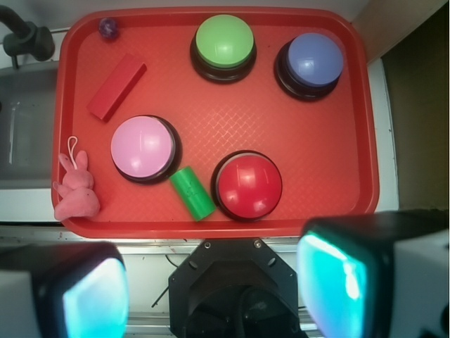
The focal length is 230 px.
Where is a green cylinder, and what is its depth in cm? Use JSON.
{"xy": [192, 192], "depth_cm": 26.3}
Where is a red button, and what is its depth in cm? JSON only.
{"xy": [247, 184], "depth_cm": 26.0}
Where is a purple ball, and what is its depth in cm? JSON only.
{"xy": [107, 27], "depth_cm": 29.0}
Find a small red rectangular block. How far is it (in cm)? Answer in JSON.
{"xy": [117, 86], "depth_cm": 28.9}
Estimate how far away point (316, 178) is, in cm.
29.7
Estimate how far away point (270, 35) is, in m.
0.313
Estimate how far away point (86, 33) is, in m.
0.304
